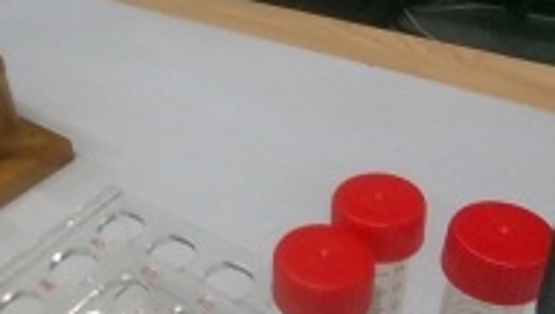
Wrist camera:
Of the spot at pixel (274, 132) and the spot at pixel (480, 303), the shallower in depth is the spot at pixel (480, 303).
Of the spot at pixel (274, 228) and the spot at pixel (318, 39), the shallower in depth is the spot at pixel (274, 228).
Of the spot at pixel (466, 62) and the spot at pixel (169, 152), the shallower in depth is the spot at pixel (169, 152).
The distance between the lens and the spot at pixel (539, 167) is 36 centimeters.
